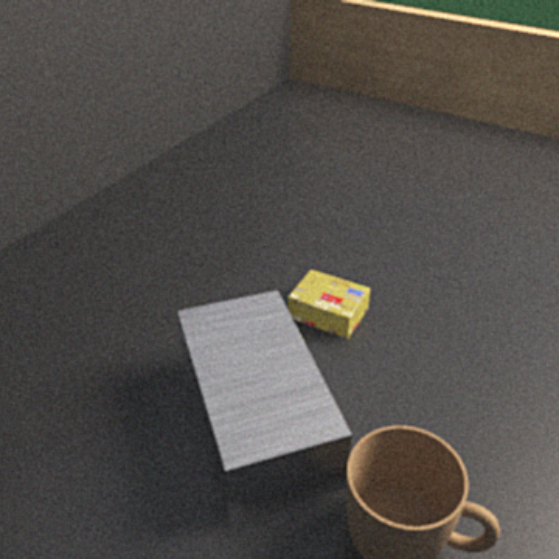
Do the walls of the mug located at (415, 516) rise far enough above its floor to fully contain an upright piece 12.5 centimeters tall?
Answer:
No.
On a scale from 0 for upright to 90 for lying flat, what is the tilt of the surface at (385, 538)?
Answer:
2 degrees.
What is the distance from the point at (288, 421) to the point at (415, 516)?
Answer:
12.2 centimeters.
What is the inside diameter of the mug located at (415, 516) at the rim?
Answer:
7.8 centimeters.
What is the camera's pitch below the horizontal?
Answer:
38 degrees.
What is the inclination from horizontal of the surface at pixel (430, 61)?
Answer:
90 degrees.
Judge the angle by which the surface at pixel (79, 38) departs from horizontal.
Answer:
90 degrees.
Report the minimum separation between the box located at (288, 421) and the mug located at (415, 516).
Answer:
0.9 centimeters.
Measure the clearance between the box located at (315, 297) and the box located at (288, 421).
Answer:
4.0 centimeters.
